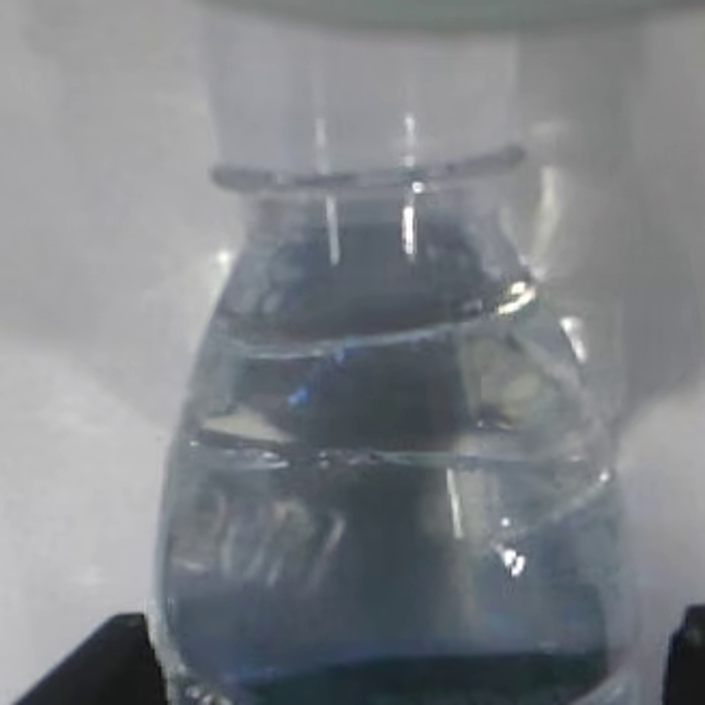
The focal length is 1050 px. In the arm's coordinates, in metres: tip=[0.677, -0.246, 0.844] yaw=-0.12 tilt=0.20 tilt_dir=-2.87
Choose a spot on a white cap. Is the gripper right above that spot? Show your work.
White cap: at (310, 99)
Going straight down, the gripper lands at: (443, 502)
Offset right in the image ≈ -0.021 m
Offset up in the image ≈ 0.050 m
Image right, in the arm's axes = (cos(yaw), sin(yaw)) = (cos(-0.12), sin(-0.12)) = (0.993, -0.120)
Image up, in the arm's axes = (-sin(yaw), cos(yaw)) = (0.120, 0.993)
Move = offset right × image right + offset up × image up = -0.021 × (0.993, -0.120) + 0.050 × (0.120, 0.993) = (-0.015, 0.052) m
New position = tip + move = (0.677, -0.246) + (-0.015, 0.052) = (0.662, -0.194) m
Length of the move = √((-0.015)² + 0.052²) = 0.054 m
Lined up (within 0.02 m)? 0.054 ≥ 0.02, so no
